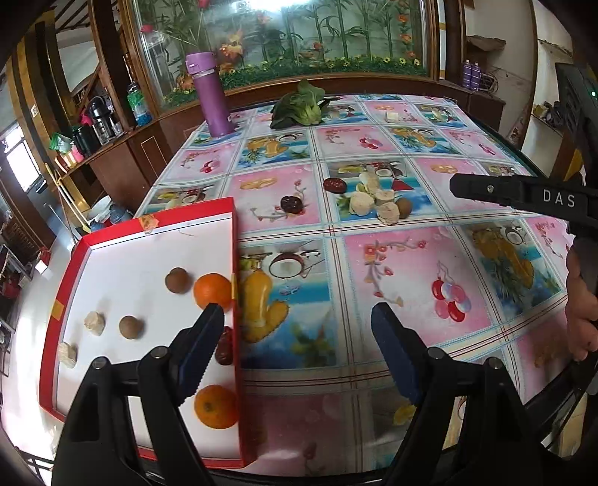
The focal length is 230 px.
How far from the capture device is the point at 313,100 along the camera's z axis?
1.332 ft

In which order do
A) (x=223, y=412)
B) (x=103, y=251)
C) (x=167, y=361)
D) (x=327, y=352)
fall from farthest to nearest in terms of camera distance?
(x=103, y=251) > (x=327, y=352) > (x=223, y=412) > (x=167, y=361)

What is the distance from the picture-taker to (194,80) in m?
0.38

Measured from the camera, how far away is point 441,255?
19.9 centimetres

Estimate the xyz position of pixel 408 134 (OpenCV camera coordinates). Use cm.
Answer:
(22.5, -22.5, 38.3)

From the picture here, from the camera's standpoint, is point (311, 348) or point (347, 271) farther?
point (347, 271)

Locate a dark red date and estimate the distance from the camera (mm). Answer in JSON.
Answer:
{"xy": [224, 346], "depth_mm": 155}

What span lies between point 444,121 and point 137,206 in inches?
70.90

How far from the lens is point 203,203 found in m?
0.25

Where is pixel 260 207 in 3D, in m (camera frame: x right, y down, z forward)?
(-0.045, -0.048, 0.282)

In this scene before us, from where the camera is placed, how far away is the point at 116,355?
0.15m

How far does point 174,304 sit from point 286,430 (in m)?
0.15

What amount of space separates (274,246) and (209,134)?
0.44m

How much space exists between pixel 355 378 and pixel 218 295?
4.76 inches

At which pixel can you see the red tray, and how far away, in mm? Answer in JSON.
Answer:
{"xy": [234, 239], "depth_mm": 213}

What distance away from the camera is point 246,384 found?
147mm

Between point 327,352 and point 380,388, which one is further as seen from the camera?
point 327,352

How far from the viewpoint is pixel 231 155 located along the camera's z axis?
0.40m

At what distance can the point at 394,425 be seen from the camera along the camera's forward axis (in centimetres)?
11.1
